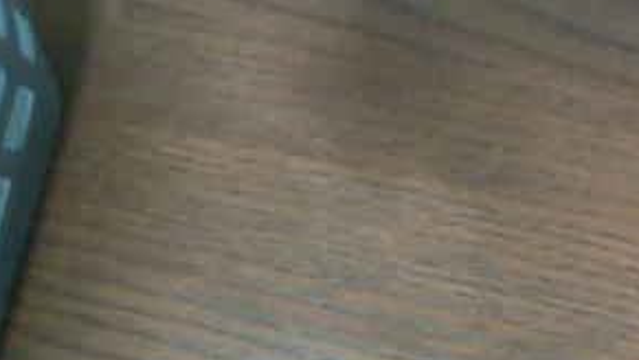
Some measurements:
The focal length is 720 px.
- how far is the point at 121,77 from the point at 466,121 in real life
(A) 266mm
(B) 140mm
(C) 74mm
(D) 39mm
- B
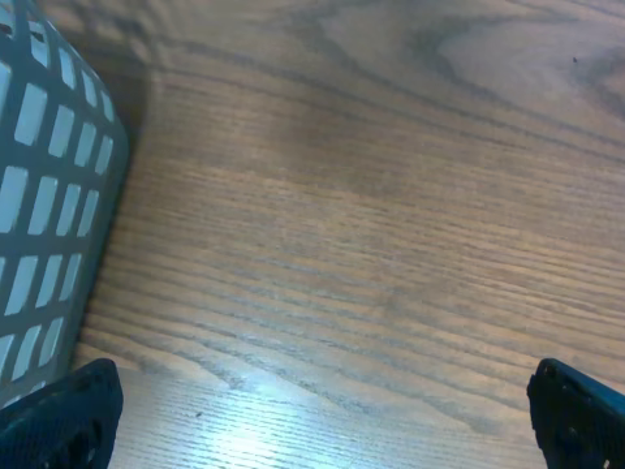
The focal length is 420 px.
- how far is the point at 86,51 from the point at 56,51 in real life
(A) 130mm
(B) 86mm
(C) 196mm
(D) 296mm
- A
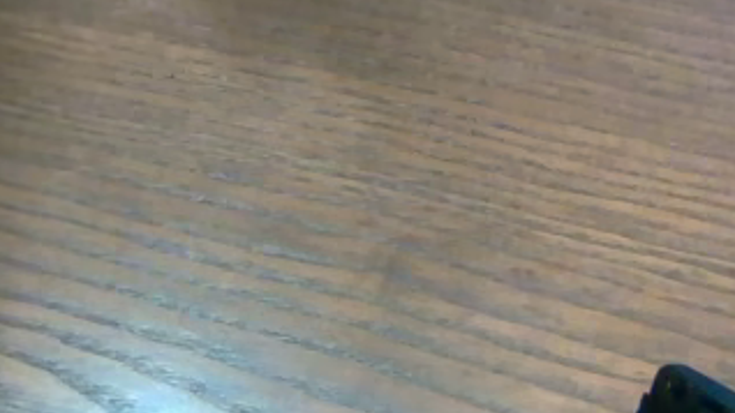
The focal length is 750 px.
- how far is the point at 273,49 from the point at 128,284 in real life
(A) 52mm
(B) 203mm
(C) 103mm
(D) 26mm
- C
